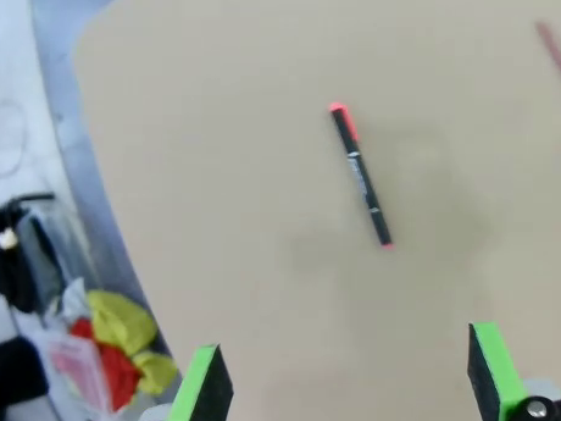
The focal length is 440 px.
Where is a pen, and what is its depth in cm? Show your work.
Position in the image: (339, 111)
Opposite edges: (337, 103), (388, 247)
Apparent size = √((388 - 337)² + (247 - 103)²) = 153 px
Actual size ≈ 13.7 cm
Distance = focal length × actual size / apparent size = 440 × 13.7 / 153 = 39.4 cm
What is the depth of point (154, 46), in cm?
41.9
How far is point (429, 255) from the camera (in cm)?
39.4
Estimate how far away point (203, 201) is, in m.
0.425
